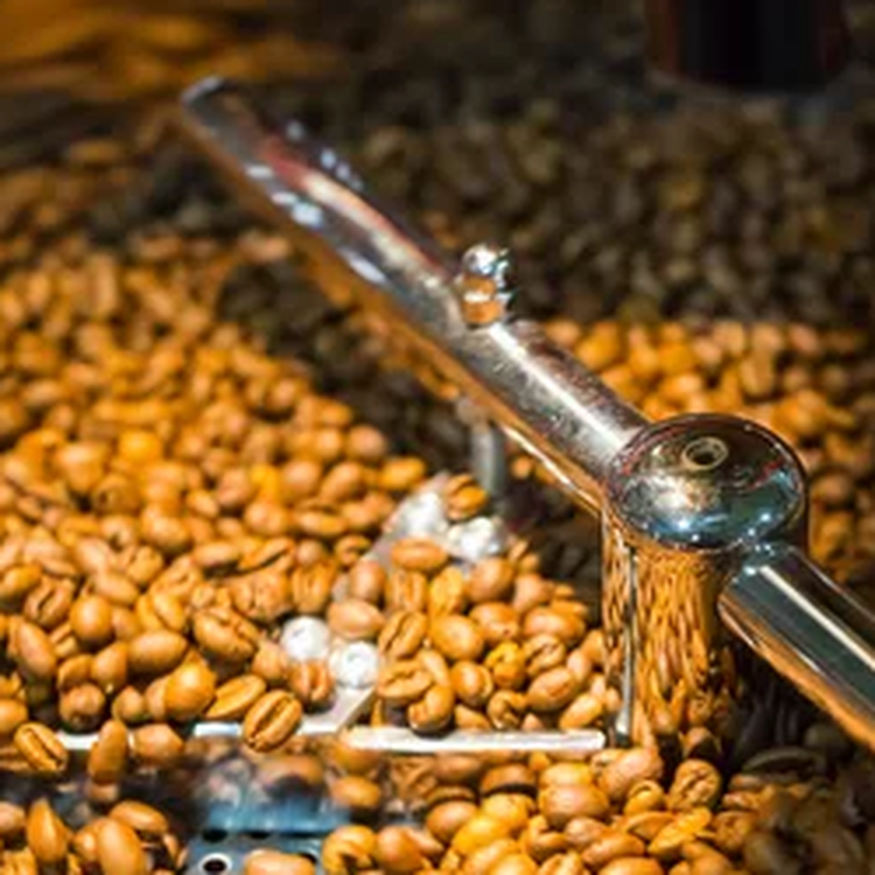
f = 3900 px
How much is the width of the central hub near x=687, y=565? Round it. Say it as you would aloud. three centimetres
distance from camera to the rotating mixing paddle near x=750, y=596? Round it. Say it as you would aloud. sixty-six centimetres
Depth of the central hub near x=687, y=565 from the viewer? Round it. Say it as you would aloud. sixty-seven centimetres
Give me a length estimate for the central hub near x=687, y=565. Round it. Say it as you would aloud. six centimetres
